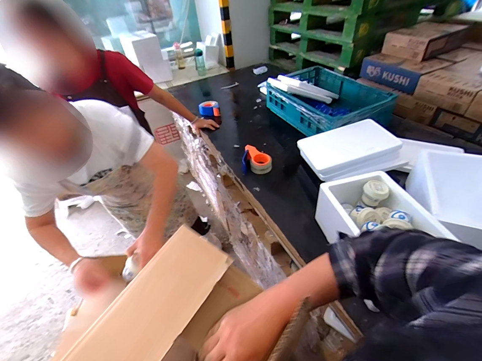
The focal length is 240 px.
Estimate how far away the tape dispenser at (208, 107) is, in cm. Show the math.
Edges: (198, 108), (219, 108)
True size ≈ 13.4 cm
Apparent size = 219 - 198 = 21 px
Depth = focal length × true size / apparent size = 240 × 13.4 / 21 = 153.1 cm
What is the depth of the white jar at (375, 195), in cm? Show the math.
Edges: (362, 193), (389, 193)
True size ≈ 8.9 cm
Apparent size = 389 - 362 = 27 px
Depth = focal length × true size / apparent size = 240 × 8.9 / 27 = 79.1 cm
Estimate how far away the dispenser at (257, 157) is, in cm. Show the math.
Edges: (241, 159), (272, 159)
True size ≈ 14.0 cm
Apparent size = 272 - 241 = 31 px
Depth = focal length × true size / apparent size = 240 × 14.0 / 31 = 108.4 cm
